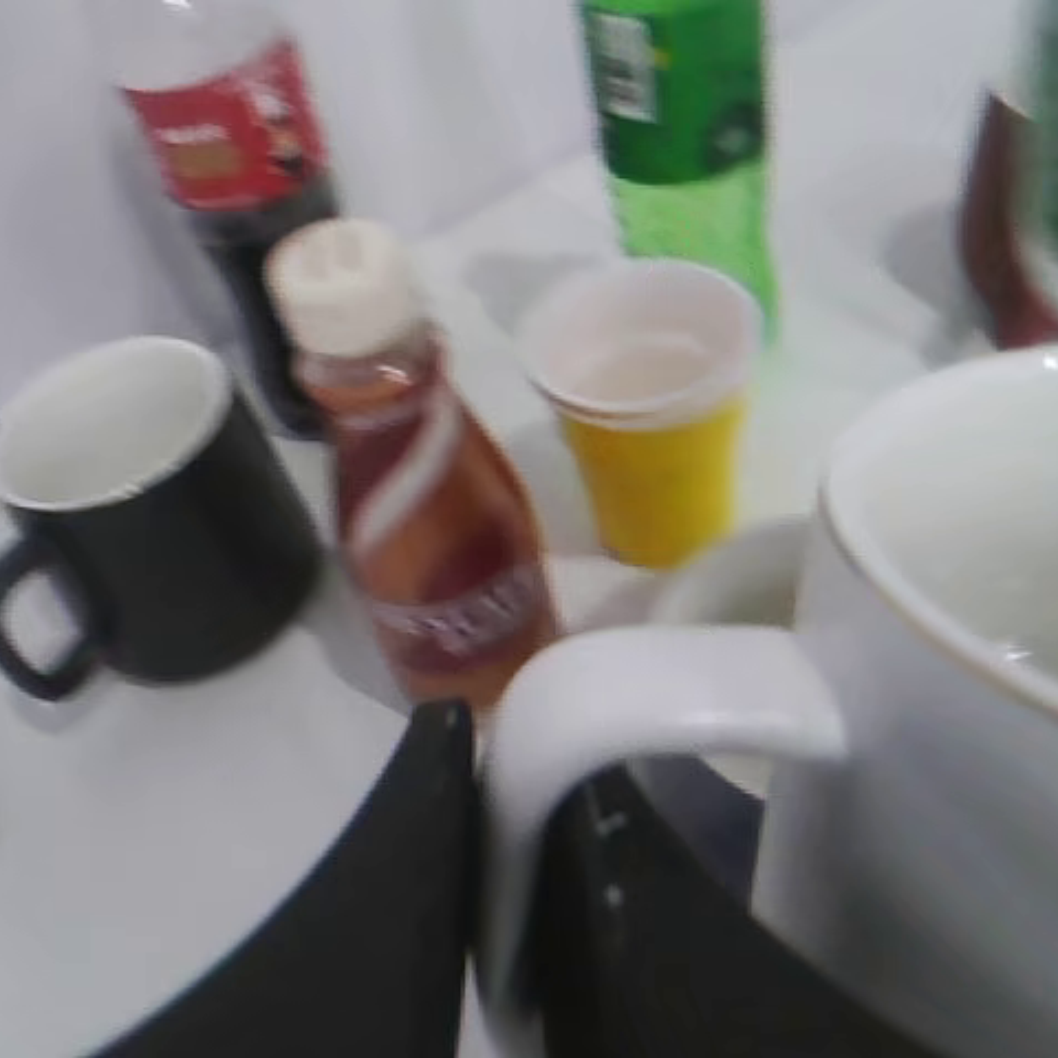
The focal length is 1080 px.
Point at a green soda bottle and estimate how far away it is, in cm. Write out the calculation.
Pixel: (677, 122)
Edge pixels: (607, 172), (766, 165)
Span in the image = sqrt((766 - 607)^2 + (172 - 165)^2) = 159 px
Actual span: about 5.3 cm
Depth = focal length * actual span / span in the image = 1080 * 5.3 / 159 = 36.0 cm
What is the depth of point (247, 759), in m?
0.35
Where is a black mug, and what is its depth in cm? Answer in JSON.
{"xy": [135, 508], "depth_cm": 32.4}
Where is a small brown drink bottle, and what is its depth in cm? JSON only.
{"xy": [424, 486], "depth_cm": 27.6}
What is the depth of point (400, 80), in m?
0.49
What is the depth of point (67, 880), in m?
0.33
